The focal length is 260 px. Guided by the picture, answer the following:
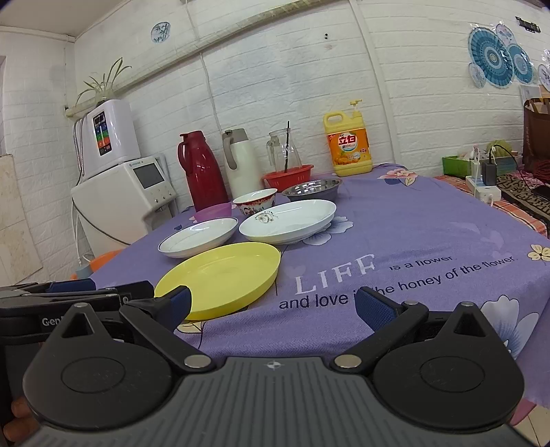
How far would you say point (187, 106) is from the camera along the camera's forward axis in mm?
973

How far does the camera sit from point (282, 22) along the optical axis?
807 millimetres

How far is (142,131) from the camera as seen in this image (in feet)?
3.372

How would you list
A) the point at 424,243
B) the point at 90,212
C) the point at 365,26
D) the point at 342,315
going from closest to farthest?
1. the point at 342,315
2. the point at 424,243
3. the point at 365,26
4. the point at 90,212

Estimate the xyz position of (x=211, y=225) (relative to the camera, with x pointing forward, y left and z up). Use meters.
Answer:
(0.573, 0.146, -0.005)

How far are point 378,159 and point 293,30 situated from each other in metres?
0.634

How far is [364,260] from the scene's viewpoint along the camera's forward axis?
293 millimetres

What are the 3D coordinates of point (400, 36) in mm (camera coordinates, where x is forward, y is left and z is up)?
(753, -516, 773)

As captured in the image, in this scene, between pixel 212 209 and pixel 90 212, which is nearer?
pixel 212 209

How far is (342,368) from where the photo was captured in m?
0.053

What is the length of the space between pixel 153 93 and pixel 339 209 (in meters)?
0.996

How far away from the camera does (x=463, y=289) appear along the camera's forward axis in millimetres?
189

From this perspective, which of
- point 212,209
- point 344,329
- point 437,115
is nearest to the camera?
point 344,329

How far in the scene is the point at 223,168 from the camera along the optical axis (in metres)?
1.032

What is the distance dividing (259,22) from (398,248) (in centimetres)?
100.1

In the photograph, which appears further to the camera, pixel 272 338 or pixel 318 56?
pixel 318 56

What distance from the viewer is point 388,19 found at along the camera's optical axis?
73.3 centimetres

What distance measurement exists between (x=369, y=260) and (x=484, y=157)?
0.837 m

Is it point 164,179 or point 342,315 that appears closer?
point 342,315

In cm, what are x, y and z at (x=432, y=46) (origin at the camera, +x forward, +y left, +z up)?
(73.8, -66.6, 75.5)

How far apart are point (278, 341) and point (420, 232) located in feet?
0.817

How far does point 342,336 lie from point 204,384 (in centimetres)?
16.7

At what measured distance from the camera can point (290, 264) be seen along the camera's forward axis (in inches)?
13.71
